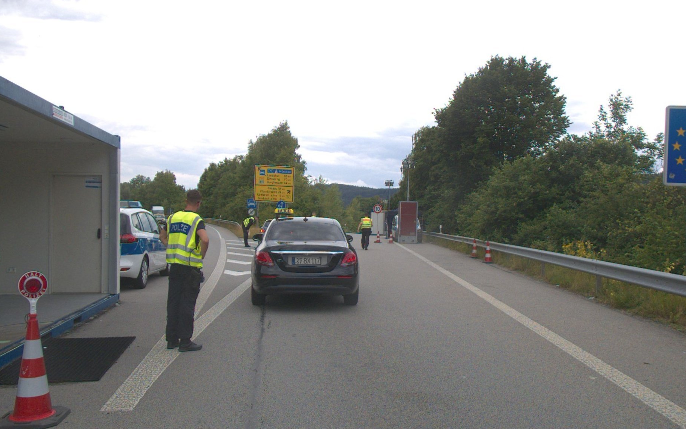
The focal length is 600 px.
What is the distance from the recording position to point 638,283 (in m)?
10.7

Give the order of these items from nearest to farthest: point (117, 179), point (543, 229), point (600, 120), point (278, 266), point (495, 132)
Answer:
1. point (278, 266)
2. point (117, 179)
3. point (543, 229)
4. point (600, 120)
5. point (495, 132)

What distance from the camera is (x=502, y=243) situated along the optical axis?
2127cm

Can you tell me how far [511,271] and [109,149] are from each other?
11989mm

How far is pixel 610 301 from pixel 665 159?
2894 millimetres

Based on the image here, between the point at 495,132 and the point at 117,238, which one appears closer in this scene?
the point at 117,238

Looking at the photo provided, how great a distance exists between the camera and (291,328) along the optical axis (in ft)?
26.7

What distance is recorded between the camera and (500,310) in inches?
394

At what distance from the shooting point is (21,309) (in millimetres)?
10358

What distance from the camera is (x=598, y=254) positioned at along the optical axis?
14.9 metres

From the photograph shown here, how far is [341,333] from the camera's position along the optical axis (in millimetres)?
7922

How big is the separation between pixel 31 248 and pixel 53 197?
905 mm

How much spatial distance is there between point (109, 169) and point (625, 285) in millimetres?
9616

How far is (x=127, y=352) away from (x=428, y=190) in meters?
51.1

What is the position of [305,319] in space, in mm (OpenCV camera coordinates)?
(-553, 1493, 8950)

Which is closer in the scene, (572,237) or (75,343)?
(75,343)

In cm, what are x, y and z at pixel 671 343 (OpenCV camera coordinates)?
(416, 155, 760)

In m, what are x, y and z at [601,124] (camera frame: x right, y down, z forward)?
(12.37, -4.10, 28.78)

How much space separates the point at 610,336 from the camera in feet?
26.0

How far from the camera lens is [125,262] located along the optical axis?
39.0 feet

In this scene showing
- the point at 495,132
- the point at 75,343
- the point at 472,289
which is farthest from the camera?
the point at 495,132

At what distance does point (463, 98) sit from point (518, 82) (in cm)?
398

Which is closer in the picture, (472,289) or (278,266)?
(278,266)
